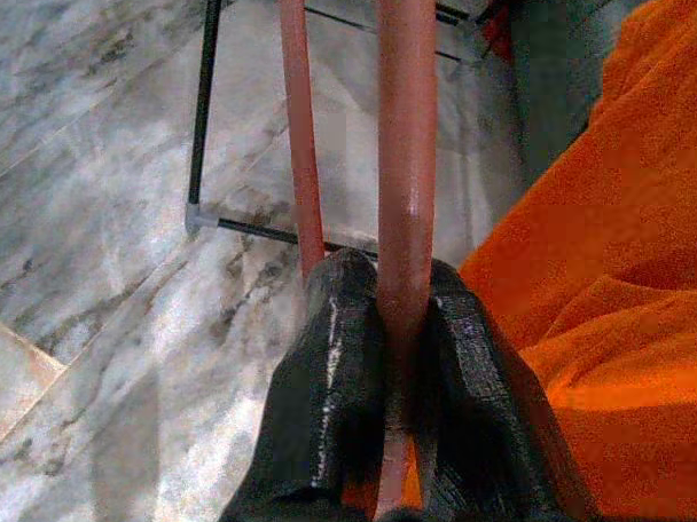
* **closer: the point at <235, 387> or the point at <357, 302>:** the point at <357, 302>
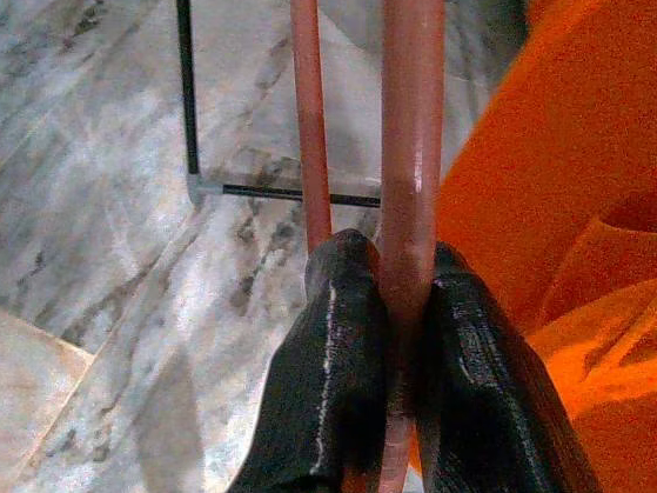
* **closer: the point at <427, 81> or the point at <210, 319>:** the point at <427, 81>
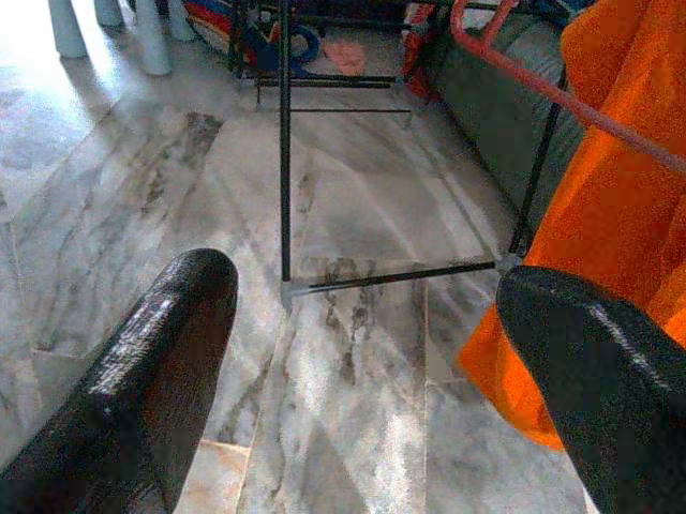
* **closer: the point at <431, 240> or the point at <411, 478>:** the point at <411, 478>
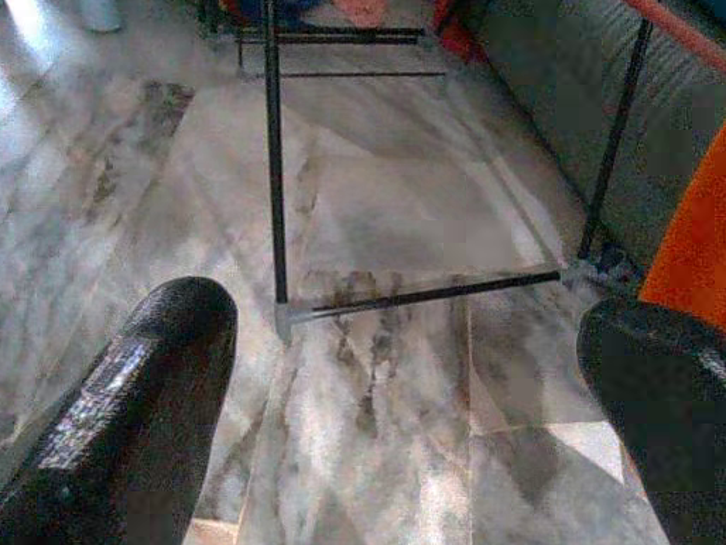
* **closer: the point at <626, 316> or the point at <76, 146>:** the point at <626, 316>
